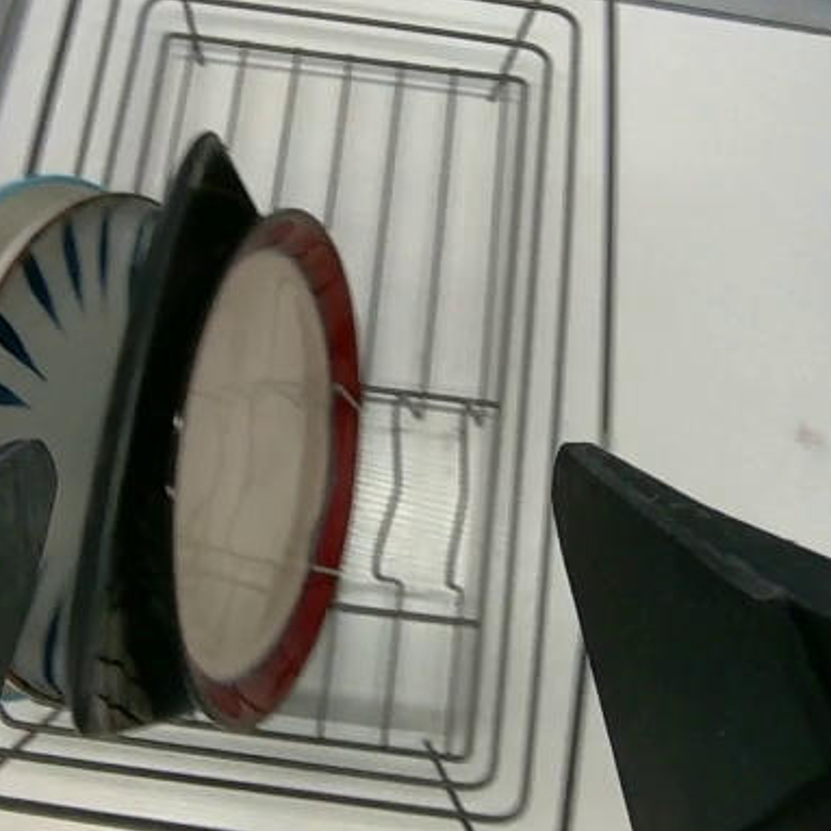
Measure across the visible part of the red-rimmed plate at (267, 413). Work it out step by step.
Actual size ≈ 19.4 cm
Edges: (239, 728), (288, 212)
Size in the image = sqrt((288 - 239)^2 + (728 - 212)^2) = 518 px
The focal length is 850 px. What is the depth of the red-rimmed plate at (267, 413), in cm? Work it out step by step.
Depth = focal length * actual size / size in the image = 850 * 19.4 / 518 = 31.8 cm
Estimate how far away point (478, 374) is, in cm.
46.4
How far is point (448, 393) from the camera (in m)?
0.460
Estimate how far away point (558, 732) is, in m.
0.419
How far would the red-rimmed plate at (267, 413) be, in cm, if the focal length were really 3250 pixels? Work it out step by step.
Depth = focal length * actual size / size in the image = 3250 * 19.4 / 518 = 121.7 cm
